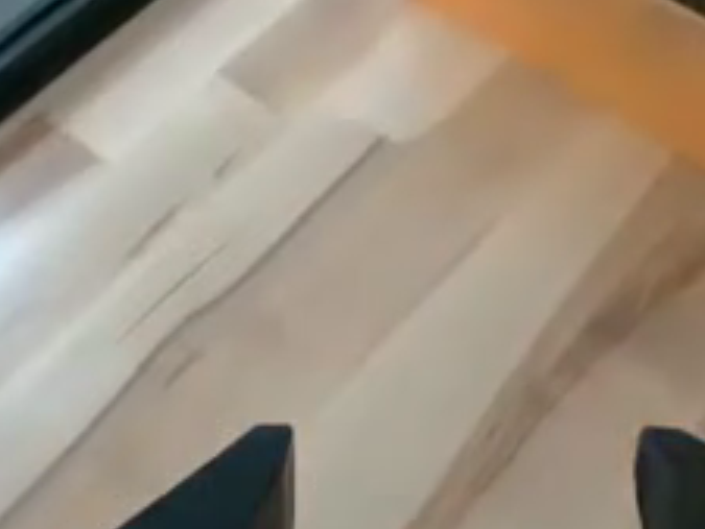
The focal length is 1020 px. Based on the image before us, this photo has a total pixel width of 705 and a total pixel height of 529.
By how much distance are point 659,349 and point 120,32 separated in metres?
0.248

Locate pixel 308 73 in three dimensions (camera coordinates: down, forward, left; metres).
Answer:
(-0.071, 0.381, 0.016)

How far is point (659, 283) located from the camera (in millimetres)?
306

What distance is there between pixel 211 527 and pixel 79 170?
1.027 ft

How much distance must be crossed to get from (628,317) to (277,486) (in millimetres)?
228

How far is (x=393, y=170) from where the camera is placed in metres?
0.349

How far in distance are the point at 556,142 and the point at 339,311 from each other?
0.094 metres

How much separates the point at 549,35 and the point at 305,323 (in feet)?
0.413

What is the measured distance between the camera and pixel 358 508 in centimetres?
28.4

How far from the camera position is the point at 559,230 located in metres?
0.323

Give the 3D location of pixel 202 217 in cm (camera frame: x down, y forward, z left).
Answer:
(-1.6, 35.2, 5.2)

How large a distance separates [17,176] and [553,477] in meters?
0.224

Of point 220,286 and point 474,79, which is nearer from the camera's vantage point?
point 220,286

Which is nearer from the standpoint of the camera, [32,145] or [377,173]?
[377,173]

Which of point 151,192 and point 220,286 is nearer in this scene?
point 220,286

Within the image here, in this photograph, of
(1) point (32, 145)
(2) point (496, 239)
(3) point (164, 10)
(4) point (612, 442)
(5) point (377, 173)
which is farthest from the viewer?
(3) point (164, 10)

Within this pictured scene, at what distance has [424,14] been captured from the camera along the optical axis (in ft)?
1.271

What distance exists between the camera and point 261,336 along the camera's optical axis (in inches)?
12.64

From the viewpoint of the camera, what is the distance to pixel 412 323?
31.4 cm

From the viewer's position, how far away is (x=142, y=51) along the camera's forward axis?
1.325 feet

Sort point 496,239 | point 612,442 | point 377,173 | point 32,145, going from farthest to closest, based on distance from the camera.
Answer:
point 32,145 > point 377,173 > point 496,239 > point 612,442

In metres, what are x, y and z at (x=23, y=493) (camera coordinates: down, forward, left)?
(0.069, 0.305, 0.099)

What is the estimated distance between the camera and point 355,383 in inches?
12.04
